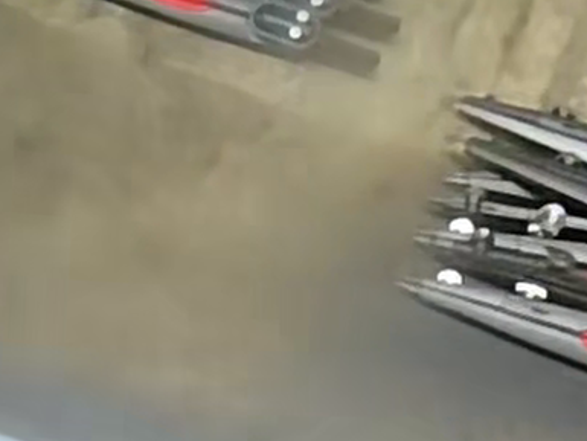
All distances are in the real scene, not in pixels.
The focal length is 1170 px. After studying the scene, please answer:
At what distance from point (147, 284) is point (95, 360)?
2.8 cm

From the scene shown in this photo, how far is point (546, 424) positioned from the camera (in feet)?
1.065

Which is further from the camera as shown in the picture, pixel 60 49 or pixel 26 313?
pixel 60 49

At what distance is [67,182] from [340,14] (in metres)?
0.106

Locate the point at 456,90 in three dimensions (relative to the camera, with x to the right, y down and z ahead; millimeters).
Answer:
(53, -42, 383)

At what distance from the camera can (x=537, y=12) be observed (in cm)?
40.7

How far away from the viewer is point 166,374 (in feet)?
1.059

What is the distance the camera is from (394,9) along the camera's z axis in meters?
0.392

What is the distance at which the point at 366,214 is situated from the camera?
1.169 feet

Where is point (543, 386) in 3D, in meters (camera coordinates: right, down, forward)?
(0.068, 0.045, 0.330)

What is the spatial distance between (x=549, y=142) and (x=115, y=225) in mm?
133

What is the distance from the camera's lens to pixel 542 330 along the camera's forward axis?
1.097 feet

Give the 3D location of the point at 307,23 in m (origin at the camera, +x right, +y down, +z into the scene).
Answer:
(0.004, -0.063, 0.374)

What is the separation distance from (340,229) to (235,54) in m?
0.072

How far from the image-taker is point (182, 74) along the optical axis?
378 millimetres

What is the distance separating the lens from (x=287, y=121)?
1.225ft

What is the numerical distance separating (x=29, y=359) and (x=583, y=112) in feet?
0.631

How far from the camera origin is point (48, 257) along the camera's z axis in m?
0.337

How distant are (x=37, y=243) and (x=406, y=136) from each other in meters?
0.120
